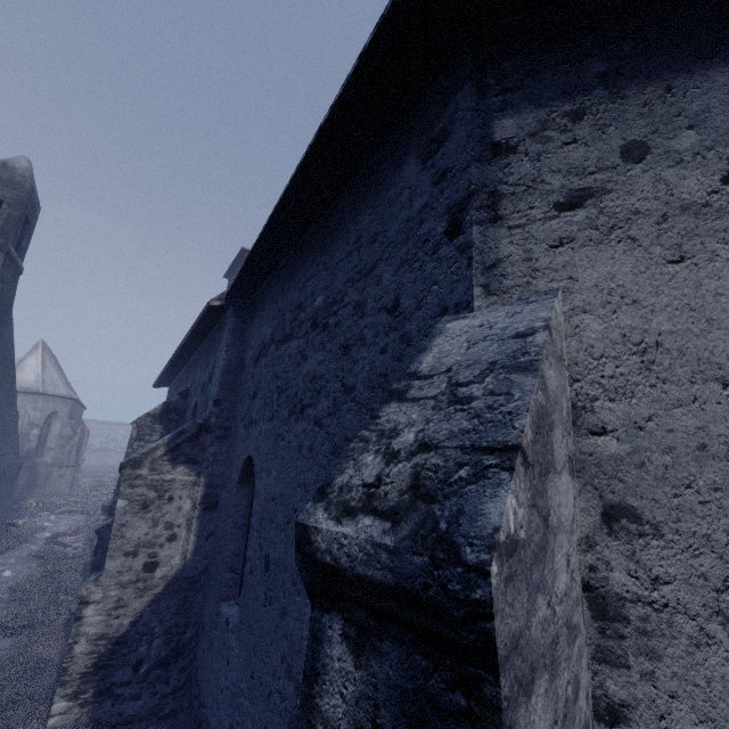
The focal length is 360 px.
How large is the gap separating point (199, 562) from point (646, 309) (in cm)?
717

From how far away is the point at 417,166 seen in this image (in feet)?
9.95

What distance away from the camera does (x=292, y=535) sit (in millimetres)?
3723

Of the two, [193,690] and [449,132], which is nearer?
[449,132]

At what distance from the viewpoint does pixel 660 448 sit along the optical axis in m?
1.73

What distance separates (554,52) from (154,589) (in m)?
8.21

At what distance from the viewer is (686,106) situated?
6.92 ft

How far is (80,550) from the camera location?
14672 mm

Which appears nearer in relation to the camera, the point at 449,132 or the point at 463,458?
the point at 463,458

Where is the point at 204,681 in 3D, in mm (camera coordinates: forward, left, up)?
(5277, 2317, -4593)

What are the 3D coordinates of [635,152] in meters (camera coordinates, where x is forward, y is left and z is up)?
(2.13, -1.58, 1.24)

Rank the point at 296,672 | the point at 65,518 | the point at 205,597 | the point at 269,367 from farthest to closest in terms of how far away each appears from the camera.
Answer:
1. the point at 65,518
2. the point at 205,597
3. the point at 269,367
4. the point at 296,672

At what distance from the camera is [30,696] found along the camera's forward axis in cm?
589

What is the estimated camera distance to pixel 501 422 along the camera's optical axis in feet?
3.96

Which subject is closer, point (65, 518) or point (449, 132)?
point (449, 132)

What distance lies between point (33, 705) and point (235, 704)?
3.95 metres

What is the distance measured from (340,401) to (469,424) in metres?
2.21

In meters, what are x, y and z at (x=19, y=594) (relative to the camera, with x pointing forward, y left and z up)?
(9.70, 9.17, -6.11)

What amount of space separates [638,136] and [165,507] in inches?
294

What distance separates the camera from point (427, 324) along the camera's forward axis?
8.30ft

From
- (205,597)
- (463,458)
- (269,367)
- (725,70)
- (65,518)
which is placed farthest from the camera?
(65,518)

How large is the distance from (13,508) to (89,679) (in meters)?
22.4

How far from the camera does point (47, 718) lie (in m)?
5.21
